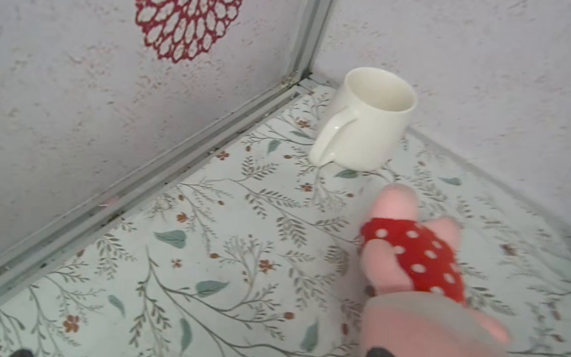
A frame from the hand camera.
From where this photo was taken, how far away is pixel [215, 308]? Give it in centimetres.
29.1 cm
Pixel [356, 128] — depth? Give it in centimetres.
39.8 cm
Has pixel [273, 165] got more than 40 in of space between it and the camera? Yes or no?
no
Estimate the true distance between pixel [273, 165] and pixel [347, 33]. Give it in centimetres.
25.5 cm
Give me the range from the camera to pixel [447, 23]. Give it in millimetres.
475 mm
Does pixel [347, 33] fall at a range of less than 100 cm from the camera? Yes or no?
yes
